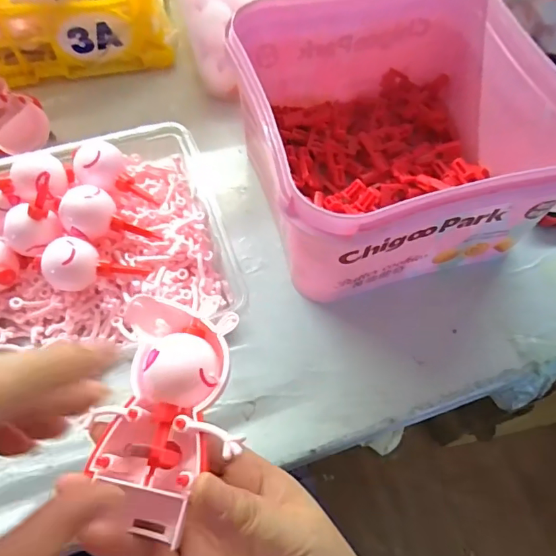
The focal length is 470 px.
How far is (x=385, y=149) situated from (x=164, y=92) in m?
0.219

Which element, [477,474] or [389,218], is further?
[477,474]

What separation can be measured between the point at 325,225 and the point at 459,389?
15.2cm

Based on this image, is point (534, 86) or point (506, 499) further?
point (506, 499)

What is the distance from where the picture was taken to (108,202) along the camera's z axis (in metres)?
0.307

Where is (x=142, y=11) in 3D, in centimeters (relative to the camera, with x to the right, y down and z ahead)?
(-12.0, -23.6, 41.8)

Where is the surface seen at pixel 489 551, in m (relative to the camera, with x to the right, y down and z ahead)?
(0.408, 0.527, 0.898)

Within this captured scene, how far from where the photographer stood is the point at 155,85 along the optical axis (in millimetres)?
450

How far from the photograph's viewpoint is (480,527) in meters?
0.915

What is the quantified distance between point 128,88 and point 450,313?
35.3 centimetres

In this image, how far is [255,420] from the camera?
0.292 metres

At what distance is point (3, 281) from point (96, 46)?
9.79 inches

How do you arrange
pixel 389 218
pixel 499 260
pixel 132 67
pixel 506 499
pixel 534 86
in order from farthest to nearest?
pixel 506 499 → pixel 132 67 → pixel 499 260 → pixel 534 86 → pixel 389 218

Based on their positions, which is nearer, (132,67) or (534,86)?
(534,86)

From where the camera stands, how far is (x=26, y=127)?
14.95 inches

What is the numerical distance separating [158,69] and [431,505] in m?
0.921

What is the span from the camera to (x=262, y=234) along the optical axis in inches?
14.58

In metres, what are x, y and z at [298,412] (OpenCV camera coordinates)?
(0.013, 0.085, 0.296)

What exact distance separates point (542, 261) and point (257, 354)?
22.3cm

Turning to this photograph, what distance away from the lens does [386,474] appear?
0.958m

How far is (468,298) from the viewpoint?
13.23 inches

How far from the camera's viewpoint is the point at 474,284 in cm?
33.9

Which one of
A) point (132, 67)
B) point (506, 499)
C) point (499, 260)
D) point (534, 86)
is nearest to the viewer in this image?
point (534, 86)
